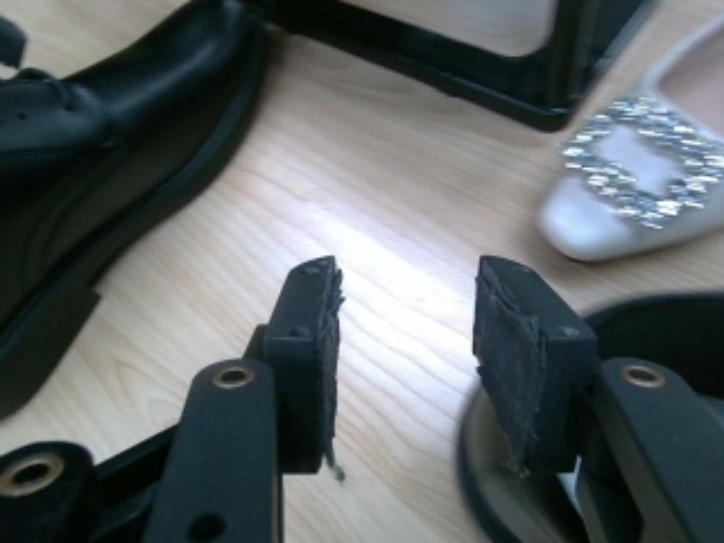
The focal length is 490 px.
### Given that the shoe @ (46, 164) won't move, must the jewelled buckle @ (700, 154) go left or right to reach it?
left

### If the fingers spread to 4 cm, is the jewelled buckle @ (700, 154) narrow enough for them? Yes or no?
No.

